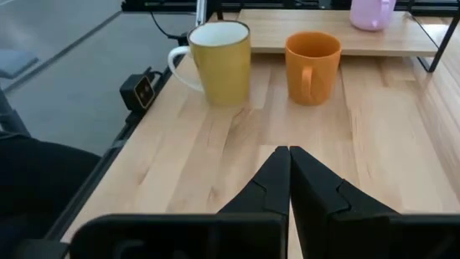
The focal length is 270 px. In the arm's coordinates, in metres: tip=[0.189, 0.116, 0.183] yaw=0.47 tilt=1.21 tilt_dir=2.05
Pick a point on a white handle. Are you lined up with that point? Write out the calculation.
White handle: at (183, 49)
Where the gripper would land if lowered straight down: below the image
Error right in the image ≈ -0.140 m
Error up in the image ≈ 0.298 m
Image right, in the arm's axes = (cos(yaw), sin(yaw)) = (cos(0.47), sin(0.47)) = (0.892, 0.453)
Image up, in the arm's axes = (-sin(yaw), cos(yaw)) = (-0.453, 0.892)
Move = error right × image right + error up × image up = -0.140 × (0.892, 0.453) + 0.298 × (-0.453, 0.892) = (-0.260, 0.202) m
New position = tip + move = (0.189, 0.116) + (-0.260, 0.202) = (-0.071, 0.318) m
Length of the move = √((-0.260)² + 0.202²) = 0.329 m
Lined up (within 0.02 m)? 0.329 ≥ 0.02, so no
